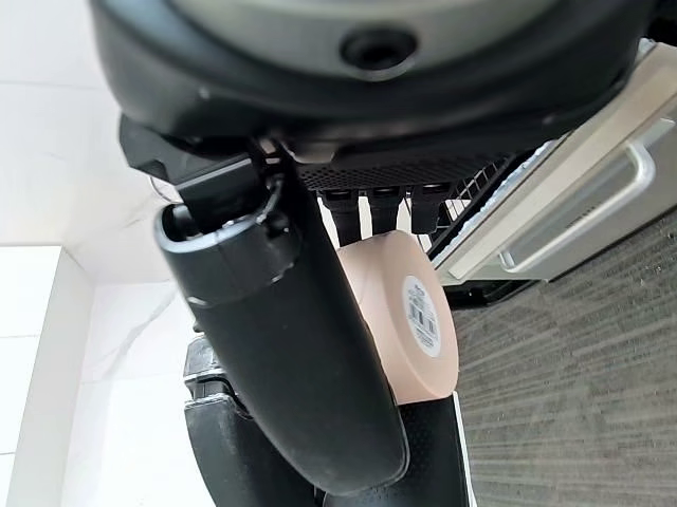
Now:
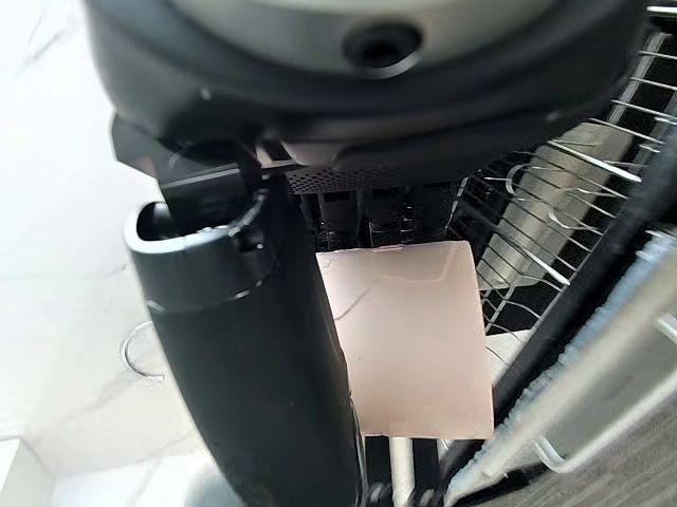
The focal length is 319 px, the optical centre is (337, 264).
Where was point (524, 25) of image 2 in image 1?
on the gripper
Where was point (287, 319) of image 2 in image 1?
on the gripper
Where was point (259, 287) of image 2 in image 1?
on the gripper
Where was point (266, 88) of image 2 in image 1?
on the gripper
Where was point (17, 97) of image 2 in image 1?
out of view
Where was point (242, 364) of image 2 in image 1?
on the gripper
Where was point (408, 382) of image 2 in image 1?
hidden
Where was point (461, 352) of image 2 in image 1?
hidden
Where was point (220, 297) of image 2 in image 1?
on the gripper
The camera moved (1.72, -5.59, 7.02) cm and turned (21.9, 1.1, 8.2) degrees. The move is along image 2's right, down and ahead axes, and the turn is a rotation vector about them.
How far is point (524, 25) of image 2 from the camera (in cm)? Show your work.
Match in image 1: it moves with the camera, so can't triangulate
Estimated depth ~ 4.3 cm
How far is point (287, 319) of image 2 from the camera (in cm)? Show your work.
Match in image 1: it moves with the camera, so can't triangulate
Estimated depth ~ 7.0 cm
